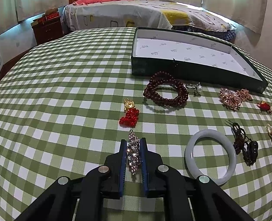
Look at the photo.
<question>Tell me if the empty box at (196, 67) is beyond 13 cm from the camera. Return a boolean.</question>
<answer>true</answer>
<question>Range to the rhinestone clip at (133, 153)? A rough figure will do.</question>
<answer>approx. 12 cm</answer>
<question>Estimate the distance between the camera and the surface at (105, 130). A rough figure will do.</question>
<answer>approx. 15 cm</answer>
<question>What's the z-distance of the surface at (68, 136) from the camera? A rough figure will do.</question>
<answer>approx. 14 cm</answer>
